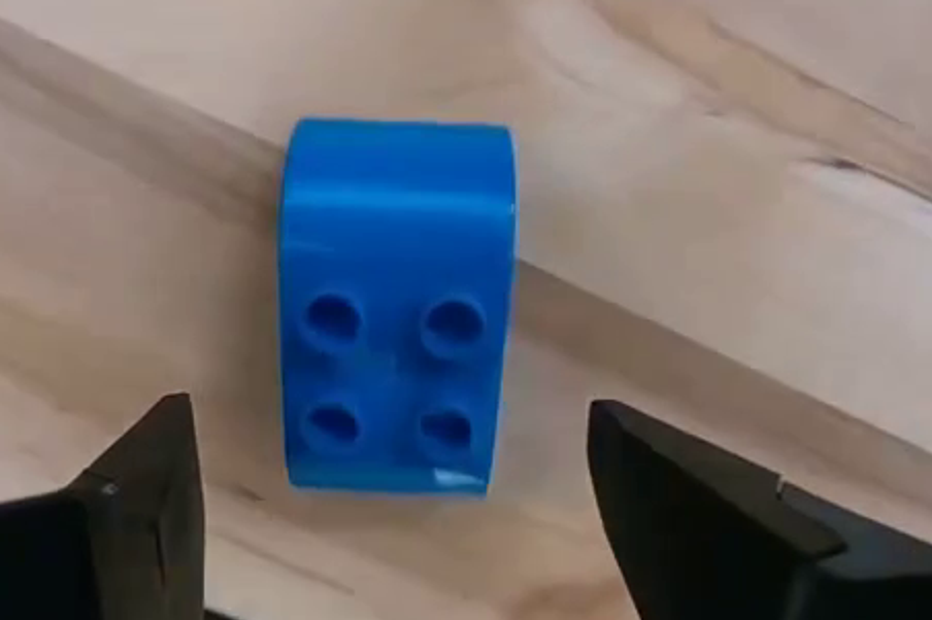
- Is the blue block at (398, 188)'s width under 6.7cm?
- yes
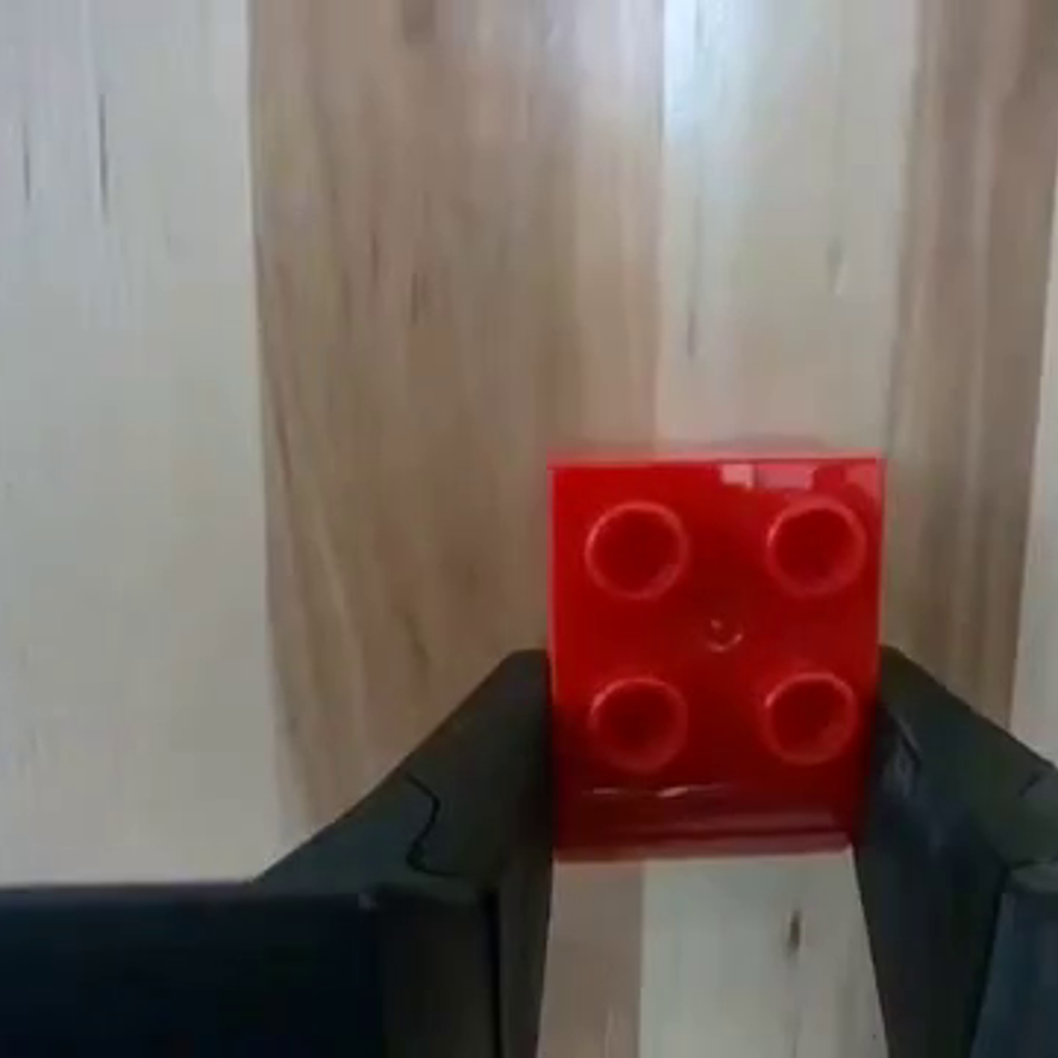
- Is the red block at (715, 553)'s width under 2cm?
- no
